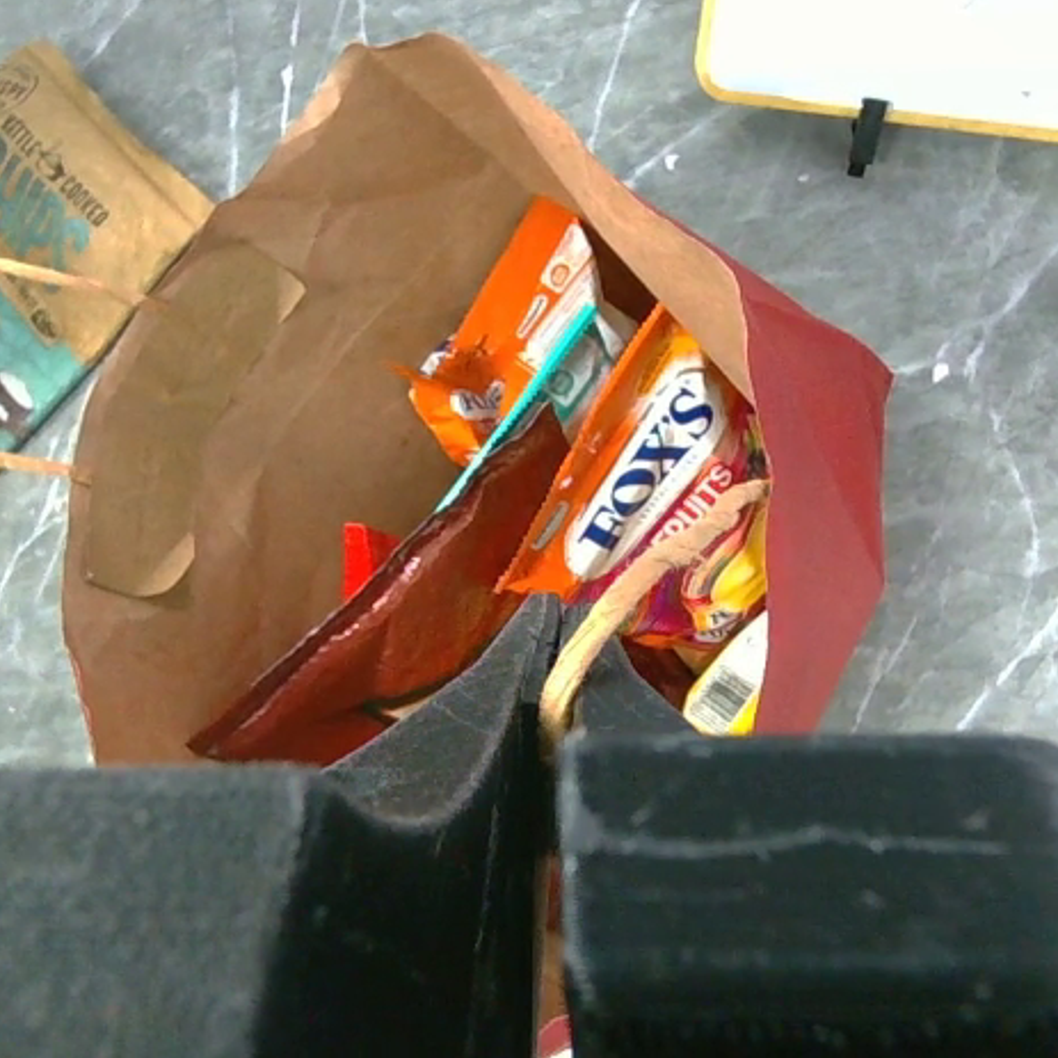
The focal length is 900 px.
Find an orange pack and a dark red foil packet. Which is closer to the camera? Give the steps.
Orange pack: at (540, 289), depth ≈ 39.1 cm
Dark red foil packet: at (428, 613), depth ≈ 33.5 cm
Comparison: 33.5 < 39.1
Closer: dark red foil packet
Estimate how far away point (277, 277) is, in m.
0.338
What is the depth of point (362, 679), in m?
0.327
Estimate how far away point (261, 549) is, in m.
0.355
